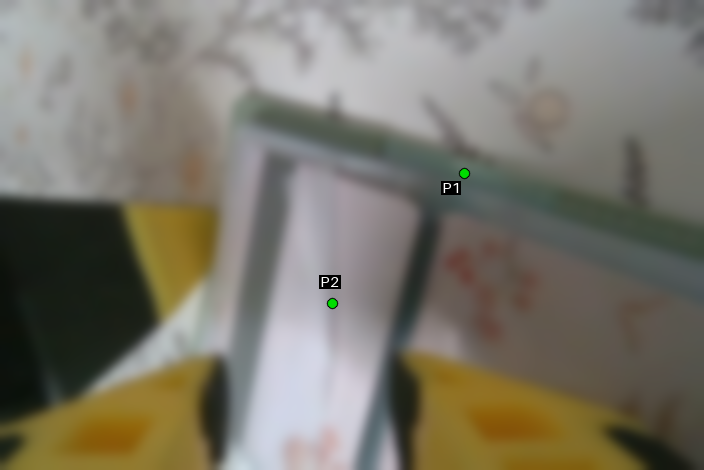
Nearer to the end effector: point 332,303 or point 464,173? point 332,303
